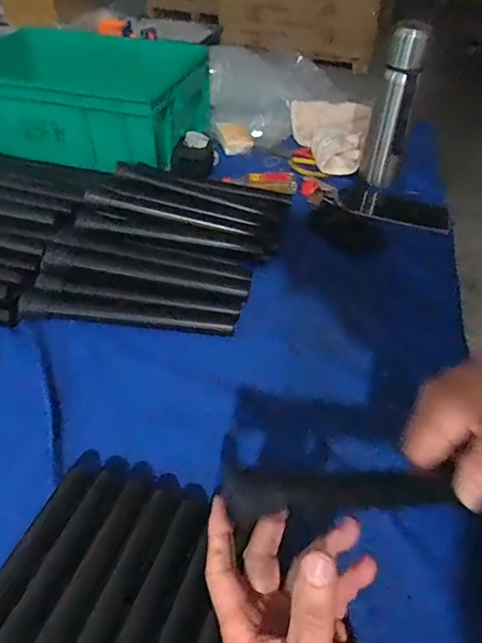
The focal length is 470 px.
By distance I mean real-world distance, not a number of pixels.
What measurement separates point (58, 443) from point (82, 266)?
0.741 feet

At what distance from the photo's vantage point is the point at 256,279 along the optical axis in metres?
0.59

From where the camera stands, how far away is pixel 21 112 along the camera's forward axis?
0.77 m

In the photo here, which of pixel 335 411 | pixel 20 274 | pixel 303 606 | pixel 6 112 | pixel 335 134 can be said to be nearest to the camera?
pixel 303 606

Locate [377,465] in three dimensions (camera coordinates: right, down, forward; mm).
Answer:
(127, 133, 434)

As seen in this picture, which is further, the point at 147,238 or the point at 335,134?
the point at 335,134

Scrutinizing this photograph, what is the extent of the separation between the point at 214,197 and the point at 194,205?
0.134ft

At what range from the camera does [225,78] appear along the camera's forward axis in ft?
3.16

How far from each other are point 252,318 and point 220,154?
0.46 m

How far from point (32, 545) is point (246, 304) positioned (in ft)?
1.03

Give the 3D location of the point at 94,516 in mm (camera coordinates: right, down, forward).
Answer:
(-124, 165, 410)

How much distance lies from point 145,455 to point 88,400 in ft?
0.28

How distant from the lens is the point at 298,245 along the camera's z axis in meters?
0.66

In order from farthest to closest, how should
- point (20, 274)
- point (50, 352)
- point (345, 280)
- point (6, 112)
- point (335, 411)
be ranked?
point (6, 112) > point (345, 280) > point (20, 274) > point (50, 352) > point (335, 411)

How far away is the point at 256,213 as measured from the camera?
26.25 inches

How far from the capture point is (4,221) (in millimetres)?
622

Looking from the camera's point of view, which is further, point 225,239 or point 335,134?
point 335,134

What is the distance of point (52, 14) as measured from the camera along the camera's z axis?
1.54 meters

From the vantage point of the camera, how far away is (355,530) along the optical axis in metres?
0.30

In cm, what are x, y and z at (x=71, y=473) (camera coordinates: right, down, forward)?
(-14.8, 13.2, 42.1)

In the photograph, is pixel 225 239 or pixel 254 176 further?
pixel 254 176

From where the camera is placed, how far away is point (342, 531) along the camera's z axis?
305mm

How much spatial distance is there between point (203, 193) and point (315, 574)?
54.8 cm
